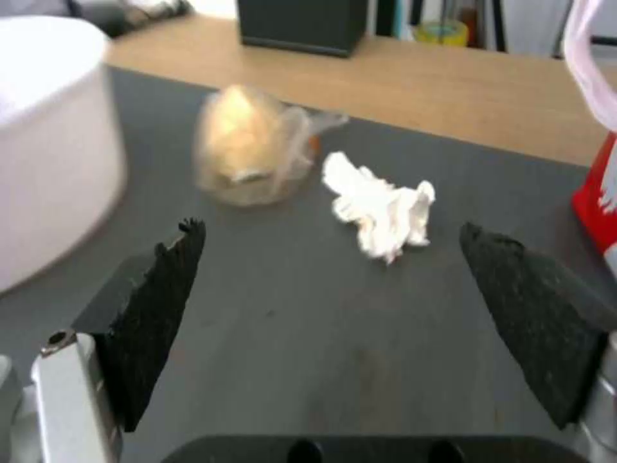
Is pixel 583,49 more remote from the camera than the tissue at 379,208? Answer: no
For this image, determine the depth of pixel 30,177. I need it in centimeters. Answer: 20.0
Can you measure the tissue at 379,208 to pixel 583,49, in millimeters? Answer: 129
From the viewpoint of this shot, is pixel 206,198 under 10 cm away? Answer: no
